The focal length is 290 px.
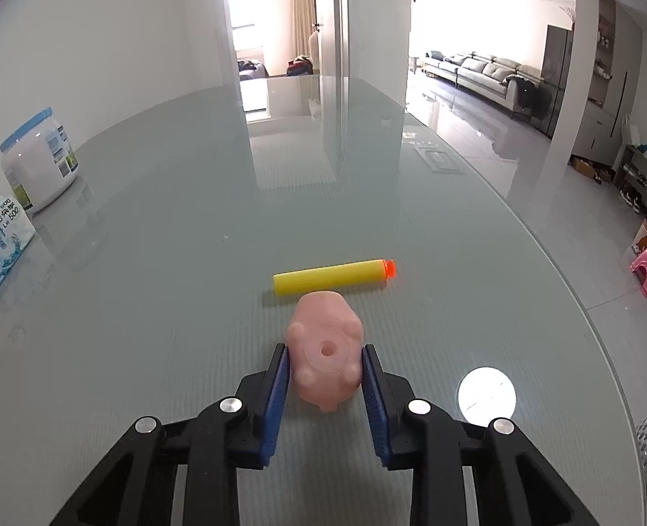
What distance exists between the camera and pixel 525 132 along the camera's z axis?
271.6 centimetres

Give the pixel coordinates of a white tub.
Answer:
(39, 160)

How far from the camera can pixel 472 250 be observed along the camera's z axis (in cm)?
18.7

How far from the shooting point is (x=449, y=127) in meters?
2.531

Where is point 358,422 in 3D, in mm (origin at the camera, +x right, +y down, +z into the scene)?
(16, 71, 113)

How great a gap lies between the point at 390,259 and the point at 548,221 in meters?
1.948

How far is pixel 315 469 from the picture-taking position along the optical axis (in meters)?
0.099

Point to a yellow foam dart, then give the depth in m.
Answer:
[334, 277], 0.161 m

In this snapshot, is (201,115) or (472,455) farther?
(201,115)

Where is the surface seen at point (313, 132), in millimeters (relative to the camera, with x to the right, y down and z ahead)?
(-14, -171, 346)

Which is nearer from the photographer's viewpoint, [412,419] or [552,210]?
[412,419]

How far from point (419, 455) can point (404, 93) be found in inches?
89.34

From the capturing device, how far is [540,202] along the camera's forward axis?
5.254 ft

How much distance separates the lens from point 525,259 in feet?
0.591

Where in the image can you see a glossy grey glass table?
(162, 258)

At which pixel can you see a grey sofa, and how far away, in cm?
(478, 69), 377.5 cm

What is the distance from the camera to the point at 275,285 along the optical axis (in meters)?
0.159

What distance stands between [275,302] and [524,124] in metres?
4.584

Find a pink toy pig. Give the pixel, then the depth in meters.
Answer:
(325, 353), 0.111 meters

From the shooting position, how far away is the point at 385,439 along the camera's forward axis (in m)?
0.066

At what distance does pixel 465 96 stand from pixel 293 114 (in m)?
4.879

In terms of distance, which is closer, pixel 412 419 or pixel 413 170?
pixel 412 419
